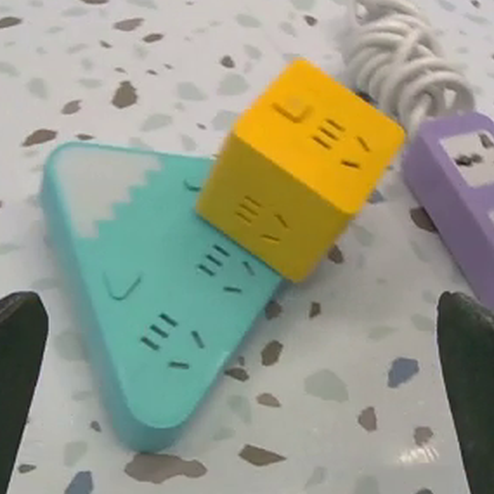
With scissors working up from the picture's bottom, which of the teal triangular power strip or the yellow plug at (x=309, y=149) do they reach first?
the teal triangular power strip
If I put my fingers on the right side of the yellow plug, from the camera's view, are they between the yellow plug and the teal triangular power strip?
no
To slide the teal triangular power strip horizontally in the image until it touches the yellow plug, which way does the teal triangular power strip move, left or right?
right
